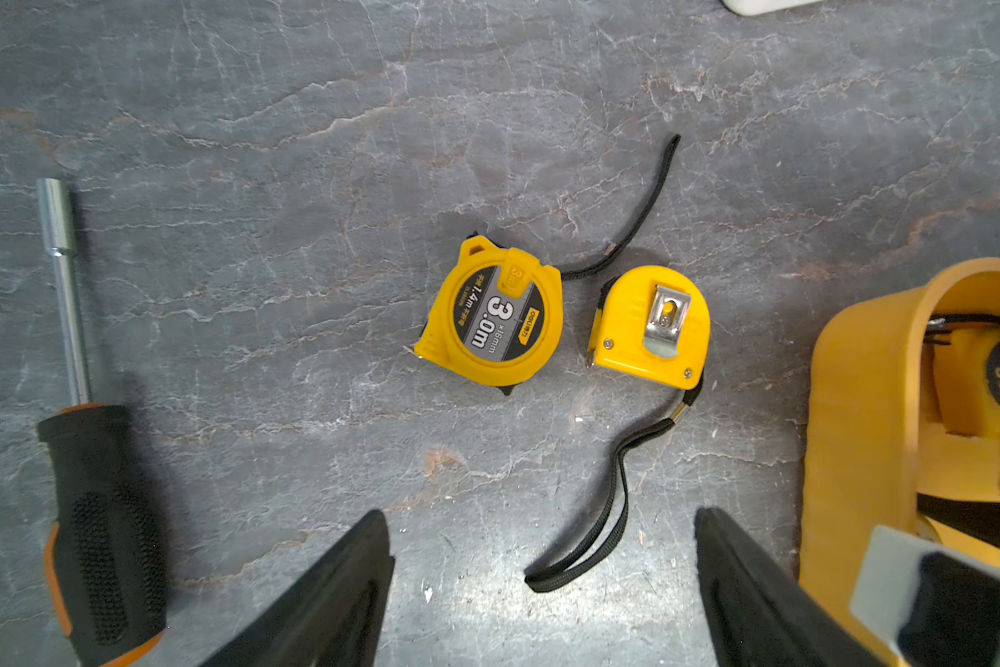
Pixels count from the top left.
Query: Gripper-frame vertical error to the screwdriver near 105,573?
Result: 5.5 cm down
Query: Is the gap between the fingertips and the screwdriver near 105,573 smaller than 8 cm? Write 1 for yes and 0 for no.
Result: 0
